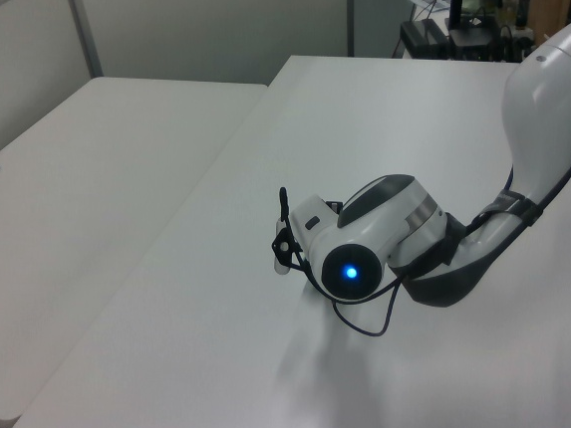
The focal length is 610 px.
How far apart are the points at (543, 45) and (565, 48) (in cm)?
3.6
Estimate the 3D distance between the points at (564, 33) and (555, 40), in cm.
1.3
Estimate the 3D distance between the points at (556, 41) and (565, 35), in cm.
1.1
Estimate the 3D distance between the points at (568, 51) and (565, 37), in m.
0.024
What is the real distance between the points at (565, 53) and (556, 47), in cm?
1.4
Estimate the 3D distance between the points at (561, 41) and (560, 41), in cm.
0.1
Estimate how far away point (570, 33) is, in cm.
69.9
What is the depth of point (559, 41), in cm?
70.1
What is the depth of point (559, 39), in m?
0.704
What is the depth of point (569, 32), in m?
0.702
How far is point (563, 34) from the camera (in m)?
0.706
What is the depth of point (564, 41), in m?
0.696
